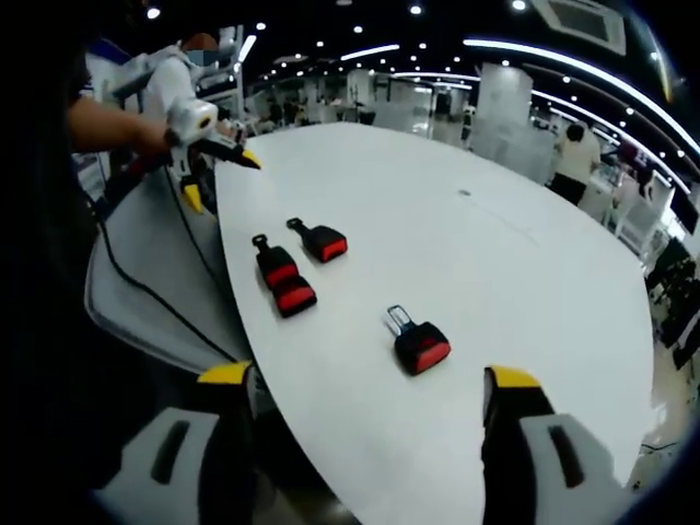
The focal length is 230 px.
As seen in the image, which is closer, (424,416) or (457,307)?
(424,416)

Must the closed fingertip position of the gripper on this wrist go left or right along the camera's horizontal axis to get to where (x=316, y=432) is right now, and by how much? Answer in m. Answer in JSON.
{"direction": "left", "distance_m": 0.043}

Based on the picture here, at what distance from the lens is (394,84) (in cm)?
365.4

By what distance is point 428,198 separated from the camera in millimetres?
546

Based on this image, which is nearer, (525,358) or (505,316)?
(525,358)

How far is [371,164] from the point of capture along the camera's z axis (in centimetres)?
73.9

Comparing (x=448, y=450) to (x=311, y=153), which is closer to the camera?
(x=448, y=450)

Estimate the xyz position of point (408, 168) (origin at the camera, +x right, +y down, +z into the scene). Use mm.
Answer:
(174, -336, 721)

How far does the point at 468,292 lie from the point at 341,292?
187 millimetres

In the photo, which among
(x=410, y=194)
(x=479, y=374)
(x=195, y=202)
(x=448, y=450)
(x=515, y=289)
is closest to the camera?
(x=448, y=450)

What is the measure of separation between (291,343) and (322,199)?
373 mm

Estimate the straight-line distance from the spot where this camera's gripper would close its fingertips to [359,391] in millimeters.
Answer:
112

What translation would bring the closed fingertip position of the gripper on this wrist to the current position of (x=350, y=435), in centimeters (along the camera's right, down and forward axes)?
(-1.0, 9.9, 5.5)

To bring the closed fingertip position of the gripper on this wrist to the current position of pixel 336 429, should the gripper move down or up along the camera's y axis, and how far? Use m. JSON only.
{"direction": "down", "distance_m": 0.094}

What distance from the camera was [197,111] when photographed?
9.01 inches

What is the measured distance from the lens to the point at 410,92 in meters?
3.553

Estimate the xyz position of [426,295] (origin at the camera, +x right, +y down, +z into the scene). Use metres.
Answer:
(0.096, 0.039, 0.312)

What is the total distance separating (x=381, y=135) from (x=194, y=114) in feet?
3.962

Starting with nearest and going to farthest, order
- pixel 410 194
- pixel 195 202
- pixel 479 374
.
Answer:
pixel 479 374 → pixel 195 202 → pixel 410 194

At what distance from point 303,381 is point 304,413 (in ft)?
0.123

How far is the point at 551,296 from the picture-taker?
30.4 centimetres

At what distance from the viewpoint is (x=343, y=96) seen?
4.301 meters

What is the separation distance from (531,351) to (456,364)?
0.121 m

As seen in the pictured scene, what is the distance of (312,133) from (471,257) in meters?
1.310

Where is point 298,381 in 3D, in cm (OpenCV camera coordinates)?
(-6.3, 12.1, 22.2)

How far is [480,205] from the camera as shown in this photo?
54.1 centimetres

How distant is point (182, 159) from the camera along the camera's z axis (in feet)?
0.852
